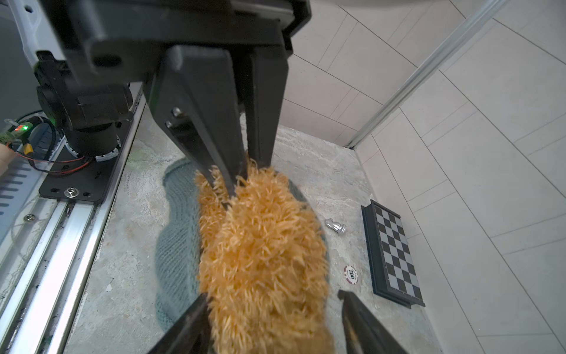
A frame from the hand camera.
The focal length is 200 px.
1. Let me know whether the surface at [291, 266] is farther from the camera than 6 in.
Nope.
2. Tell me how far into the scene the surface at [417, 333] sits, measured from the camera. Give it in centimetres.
47.5
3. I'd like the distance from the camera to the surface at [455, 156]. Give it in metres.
0.539
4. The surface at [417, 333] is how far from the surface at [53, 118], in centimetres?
76.3
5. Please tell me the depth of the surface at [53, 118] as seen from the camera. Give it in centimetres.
23.2
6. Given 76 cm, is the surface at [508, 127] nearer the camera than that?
Yep.
